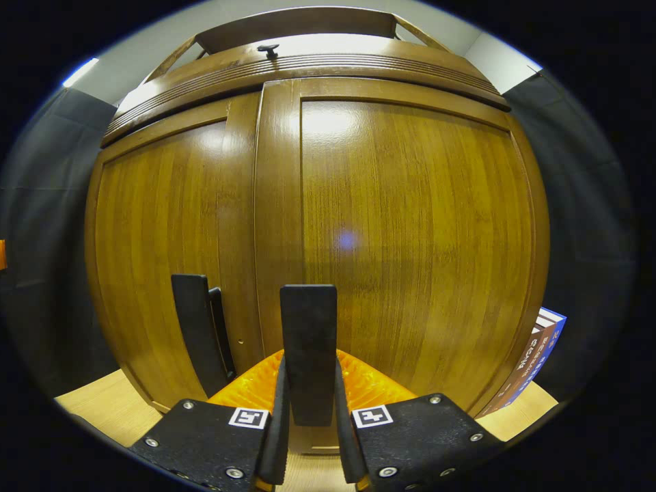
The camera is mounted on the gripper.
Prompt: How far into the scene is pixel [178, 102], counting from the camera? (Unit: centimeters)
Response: 14.9

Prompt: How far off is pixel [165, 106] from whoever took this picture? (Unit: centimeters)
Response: 14.9

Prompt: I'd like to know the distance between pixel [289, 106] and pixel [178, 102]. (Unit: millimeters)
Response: 142

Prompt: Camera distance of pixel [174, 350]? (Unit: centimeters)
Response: 17.0

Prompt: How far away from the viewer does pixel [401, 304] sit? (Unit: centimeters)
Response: 15.6

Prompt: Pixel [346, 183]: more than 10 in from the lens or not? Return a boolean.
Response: false

